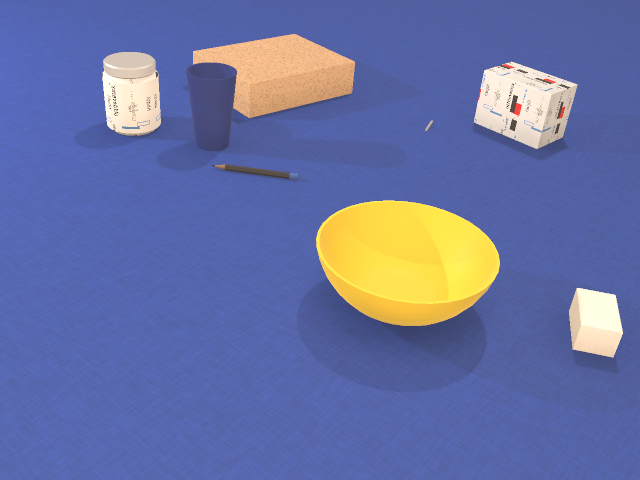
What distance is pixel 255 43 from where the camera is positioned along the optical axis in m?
1.172

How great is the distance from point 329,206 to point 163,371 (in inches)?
12.87

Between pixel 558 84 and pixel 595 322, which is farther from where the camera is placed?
pixel 558 84

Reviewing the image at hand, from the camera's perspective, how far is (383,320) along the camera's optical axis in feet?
2.105

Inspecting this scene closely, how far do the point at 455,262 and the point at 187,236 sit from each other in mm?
289

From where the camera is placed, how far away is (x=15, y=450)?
0.520 metres

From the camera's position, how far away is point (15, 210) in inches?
31.19

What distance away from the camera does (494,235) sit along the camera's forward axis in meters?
0.821

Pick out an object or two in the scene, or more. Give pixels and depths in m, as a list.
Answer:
- jar (131,93): 0.933 m
- block (595,322): 0.646 m

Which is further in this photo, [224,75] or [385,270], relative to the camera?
[224,75]

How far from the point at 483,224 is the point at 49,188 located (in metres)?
0.517

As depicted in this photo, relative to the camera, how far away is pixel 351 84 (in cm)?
115.1

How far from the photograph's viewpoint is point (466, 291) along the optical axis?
2.261ft

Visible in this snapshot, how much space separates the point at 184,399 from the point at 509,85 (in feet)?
2.273

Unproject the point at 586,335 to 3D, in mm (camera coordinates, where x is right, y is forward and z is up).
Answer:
(244, 648, -88)

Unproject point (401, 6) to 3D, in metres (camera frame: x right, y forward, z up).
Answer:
(0.189, 1.642, 0.543)

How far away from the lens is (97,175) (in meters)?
0.872

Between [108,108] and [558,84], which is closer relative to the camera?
[108,108]
